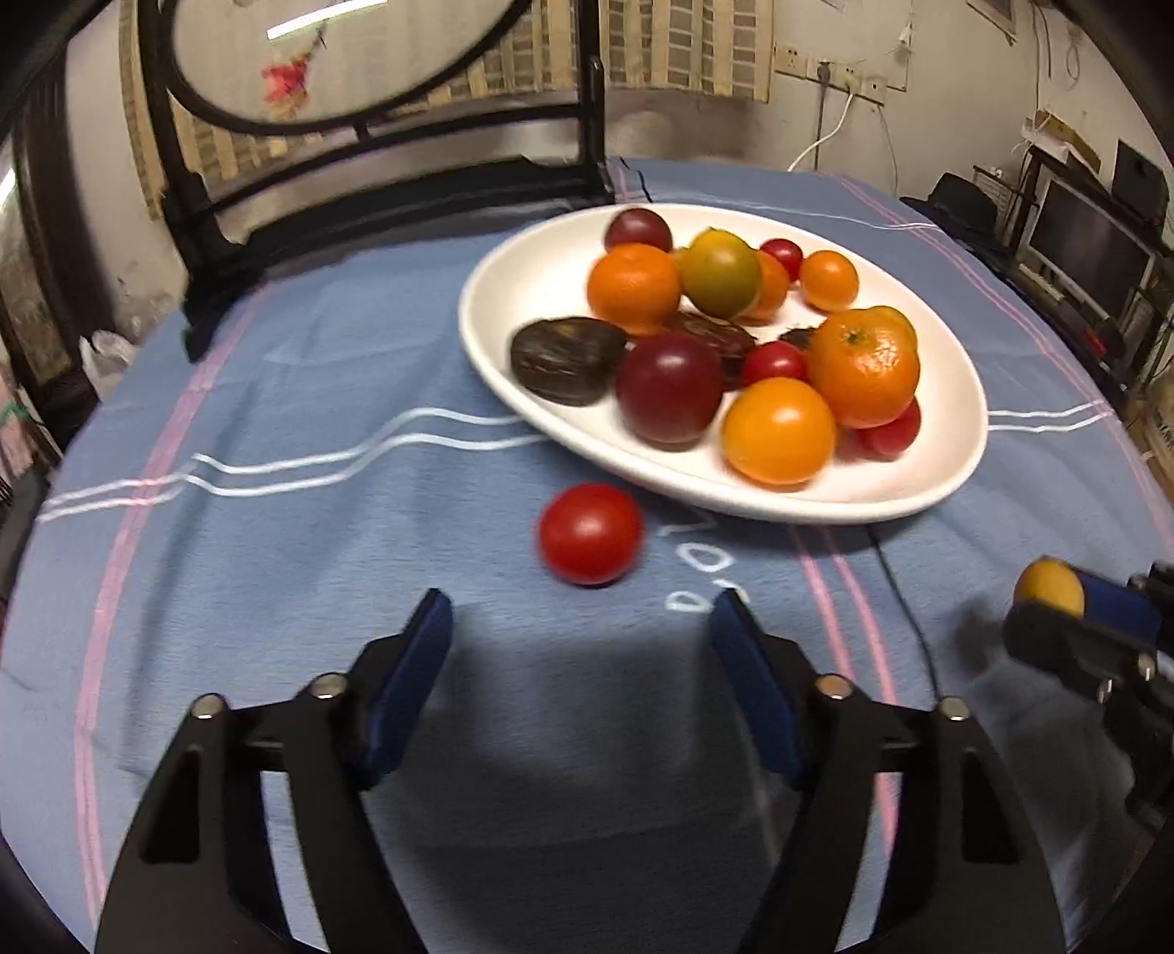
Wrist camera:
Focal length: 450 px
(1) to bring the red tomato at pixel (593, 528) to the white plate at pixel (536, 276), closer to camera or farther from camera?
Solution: Farther
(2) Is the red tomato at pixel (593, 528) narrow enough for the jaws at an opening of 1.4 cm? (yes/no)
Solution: No
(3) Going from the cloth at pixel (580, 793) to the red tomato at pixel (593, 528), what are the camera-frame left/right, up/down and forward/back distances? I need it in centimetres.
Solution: 0.3 cm right; 6.9 cm up; 2.6 cm forward
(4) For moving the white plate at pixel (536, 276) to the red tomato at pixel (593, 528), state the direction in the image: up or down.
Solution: Down
